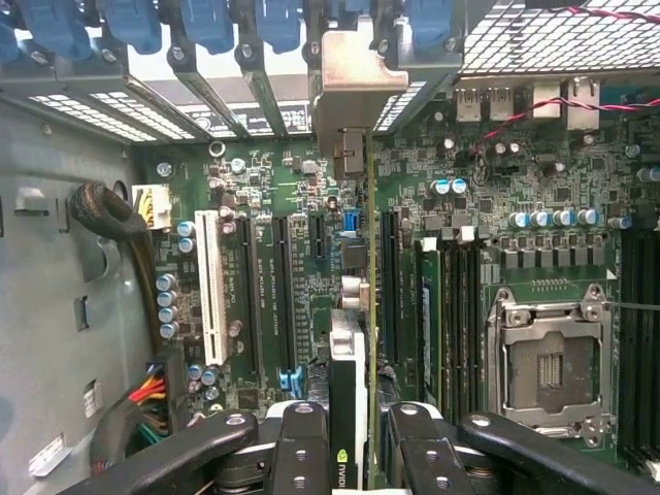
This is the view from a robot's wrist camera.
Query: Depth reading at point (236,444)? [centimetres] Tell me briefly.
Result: Roughly 9.1 cm.
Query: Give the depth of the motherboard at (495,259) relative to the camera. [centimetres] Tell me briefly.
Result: Close to 23.8 cm.
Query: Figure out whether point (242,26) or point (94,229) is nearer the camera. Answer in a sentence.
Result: Point (242,26) sits closer.
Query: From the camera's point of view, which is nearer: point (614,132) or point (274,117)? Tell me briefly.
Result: Closer: point (274,117)
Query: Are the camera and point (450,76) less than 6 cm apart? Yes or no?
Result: no
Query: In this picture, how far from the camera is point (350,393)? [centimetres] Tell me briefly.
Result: Roughly 12.3 cm.
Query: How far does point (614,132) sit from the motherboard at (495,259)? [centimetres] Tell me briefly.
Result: Best guess: 10.0 cm.
